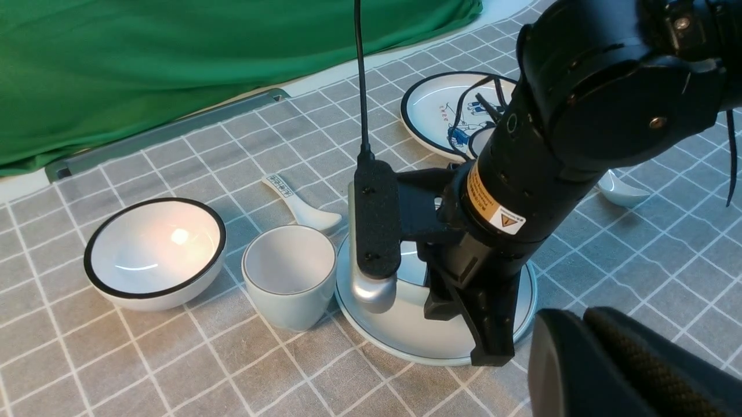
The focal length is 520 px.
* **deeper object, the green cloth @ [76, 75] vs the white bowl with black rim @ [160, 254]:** green cloth
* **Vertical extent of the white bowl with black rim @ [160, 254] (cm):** 5.2
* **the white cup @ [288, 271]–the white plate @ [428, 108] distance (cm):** 33.0
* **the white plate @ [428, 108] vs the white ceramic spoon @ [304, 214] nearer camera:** white ceramic spoon
